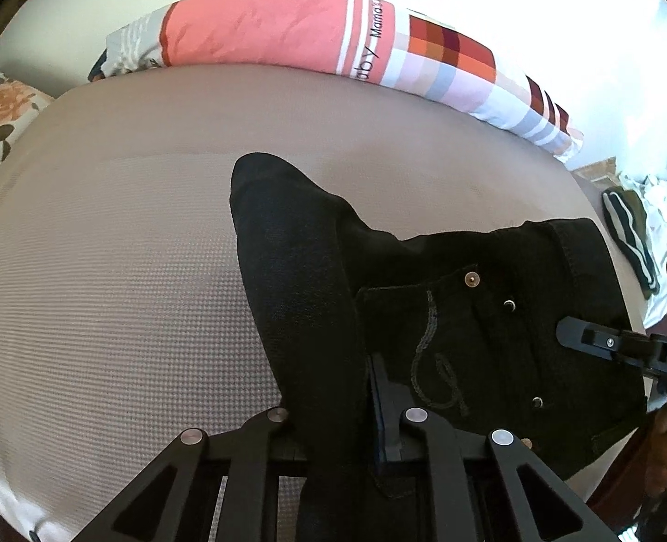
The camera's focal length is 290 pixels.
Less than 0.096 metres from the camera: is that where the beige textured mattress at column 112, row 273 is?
no
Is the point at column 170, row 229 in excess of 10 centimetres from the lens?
yes
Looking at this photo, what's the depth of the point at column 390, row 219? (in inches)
9.6 inches
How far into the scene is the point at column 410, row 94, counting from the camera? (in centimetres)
42.2 centimetres
